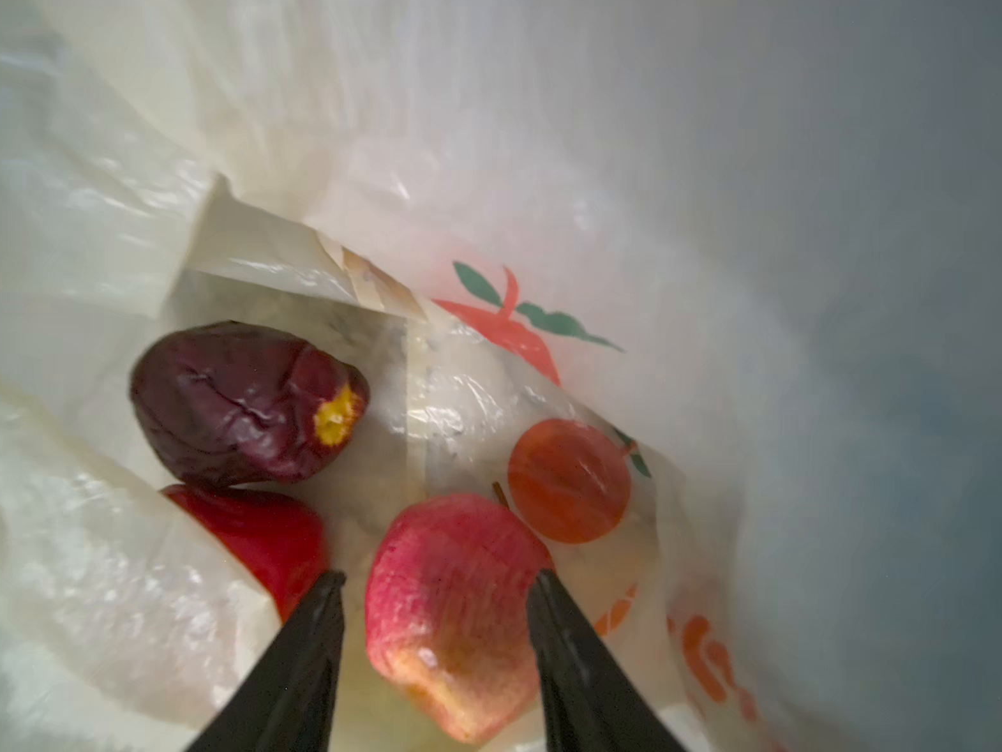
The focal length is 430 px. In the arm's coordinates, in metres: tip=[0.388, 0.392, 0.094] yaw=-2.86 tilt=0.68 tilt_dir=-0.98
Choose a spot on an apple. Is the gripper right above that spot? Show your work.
Apple: at (456, 610)
Where the gripper would land: (458, 582)
Offset right in the image ≈ 0.000 m
Offset up in the image ≈ -0.006 m
Image right, in the arm's axes = (cos(yaw), sin(yaw)) = (cos(-2.86), sin(-2.86)) = (-0.961, -0.278)
Image up, in the arm's axes = (-sin(yaw), cos(yaw)) = (0.278, -0.961)
Move = offset right * image right + offset up * image up = 0.000 * (-0.961, -0.278) + (-0.006) * (0.278, -0.961) = (-0.002, 0.006) m
New position = tip + move = (0.388, 0.392) + (-0.002, 0.006) = (0.386, 0.398) m
Length of the move = sqrt((-0.002)^2 + 0.006^2) = 0.006 m
Lined up (within 0.02 m)? 0.006 < 0.02, so yes
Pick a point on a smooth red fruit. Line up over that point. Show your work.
Smooth red fruit: at (262, 542)
Where the gripper would land: (458, 582)
Offset right in the image ≈ -0.067 m
Offset up in the image ≈ 0.004 m
Image right, in the arm's axes = (cos(yaw), sin(yaw)) = (cos(-2.86), sin(-2.86)) = (-0.961, -0.278)
Image up, in the arm's axes = (-sin(yaw), cos(yaw)) = (0.278, -0.961)
Move = offset right * image right + offset up * image up = -0.067 * (-0.961, -0.278) + 0.004 * (0.278, -0.961) = (0.065, 0.015) m
New position = tip + move = (0.388, 0.392) + (0.065, 0.015) = (0.453, 0.407) m
Length of the move = sqrt(0.065^2 + 0.015^2) = 0.067 m
Lined up before the move (within 0.02 m)? 0.067 >= 0.02, so no
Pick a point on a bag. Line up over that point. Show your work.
Bag: at (59, 582)
Where the gripper would land: (458, 582)
Offset right in the image ≈ -0.095 m
Offset up in the image ≈ 0.000 m
Image right, in the arm's axes = (cos(yaw), sin(yaw)) = (cos(-2.86), sin(-2.86)) = (-0.961, -0.278)
Image up, in the arm's axes = (-sin(yaw), cos(yaw)) = (0.278, -0.961)
Move = offset right * image right + offset up * image up = -0.095 * (-0.961, -0.278) + 0.000 * (0.278, -0.961) = (0.091, 0.026) m
New position = tip + move = (0.388, 0.392) + (0.091, 0.026) = (0.479, 0.418) m
Length of the move = sqrt(0.091^2 + 0.026^2) = 0.095 m
Lined up before the move (within 0.02 m)? 0.095 >= 0.02, so no
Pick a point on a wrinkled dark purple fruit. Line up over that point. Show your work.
Wrinkled dark purple fruit: at (243, 404)
Where the gripper would land: (458, 582)
Offset right in the image ≈ -0.067 m
Offset up in the image ≈ 0.044 m
Image right, in the arm's axes = (cos(yaw), sin(yaw)) = (cos(-2.86), sin(-2.86)) = (-0.961, -0.278)
Image up, in the arm's axes = (-sin(yaw), cos(yaw)) = (0.278, -0.961)
Move = offset right * image right + offset up * image up = -0.067 * (-0.961, -0.278) + 0.044 * (0.278, -0.961) = (0.077, -0.024) m
New position = tip + move = (0.388, 0.392) + (0.077, -0.024) = (0.465, 0.368) m
Length of the move = sqrt(0.077^2 + (-0.024)^2) = 0.081 m
Lined up before the move (within 0.02 m)? 0.081 >= 0.02, so no
